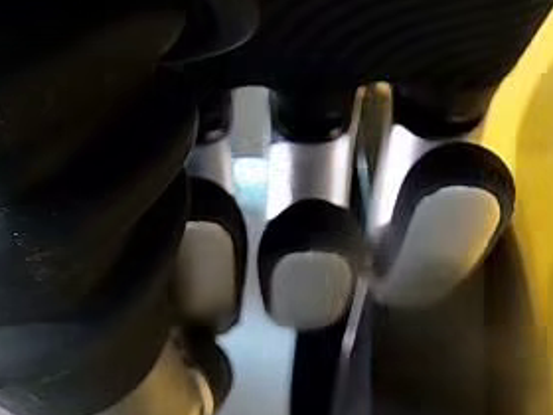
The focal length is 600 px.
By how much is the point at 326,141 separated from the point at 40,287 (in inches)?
2.95

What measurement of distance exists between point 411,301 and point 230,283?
42mm

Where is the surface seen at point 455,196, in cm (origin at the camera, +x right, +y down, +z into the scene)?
(3.1, -0.1, 10.9)

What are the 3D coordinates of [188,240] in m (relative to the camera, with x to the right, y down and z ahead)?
(-0.016, 0.006, 0.107)

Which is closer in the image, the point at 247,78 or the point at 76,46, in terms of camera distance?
the point at 76,46

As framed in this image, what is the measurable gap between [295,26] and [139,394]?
0.06m

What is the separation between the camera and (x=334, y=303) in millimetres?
127

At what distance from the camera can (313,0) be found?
0.08 metres

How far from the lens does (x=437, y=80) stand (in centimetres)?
9.6

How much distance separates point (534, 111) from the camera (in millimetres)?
184

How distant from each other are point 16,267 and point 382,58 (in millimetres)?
59

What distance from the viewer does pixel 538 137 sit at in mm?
178

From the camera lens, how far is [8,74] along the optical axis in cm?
4.8

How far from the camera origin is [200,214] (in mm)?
109

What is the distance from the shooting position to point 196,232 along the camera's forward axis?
0.11 metres

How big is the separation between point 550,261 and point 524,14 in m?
0.09

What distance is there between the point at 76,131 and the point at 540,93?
0.16m

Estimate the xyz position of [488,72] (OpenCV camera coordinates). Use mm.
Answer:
(31, -19, 95)

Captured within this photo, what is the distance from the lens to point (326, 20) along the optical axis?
82 millimetres

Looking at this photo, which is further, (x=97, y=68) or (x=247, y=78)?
(x=247, y=78)
